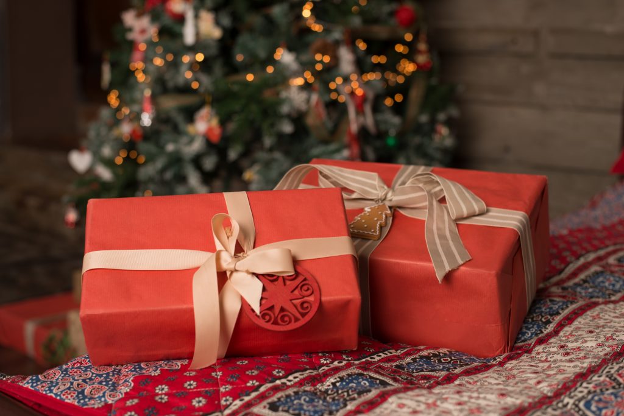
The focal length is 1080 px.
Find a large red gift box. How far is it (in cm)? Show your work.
Position in the image: (168, 293)
Opposite edges: (82, 284), (356, 265)
Size in the image = sqrt((356 - 82)^2 + (284 - 265)^2) = 275 px
Physical size ≈ 29.9 cm
Depth = focal length * physical size / size in the image = 1080 * 29.9 / 275 = 117.4 cm
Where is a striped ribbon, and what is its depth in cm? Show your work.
Position in the image: (425, 207)
Opposite edges: (284, 177), (531, 248)
Size in the image = sqrt((531 - 284)^2 + (248 - 177)^2) = 257 px
Physical size ≈ 31.1 cm
Depth = focal length * physical size / size in the image = 1080 * 31.1 / 257 = 130.7 cm
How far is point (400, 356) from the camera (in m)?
1.236
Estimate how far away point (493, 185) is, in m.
1.373
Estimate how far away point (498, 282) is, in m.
1.211
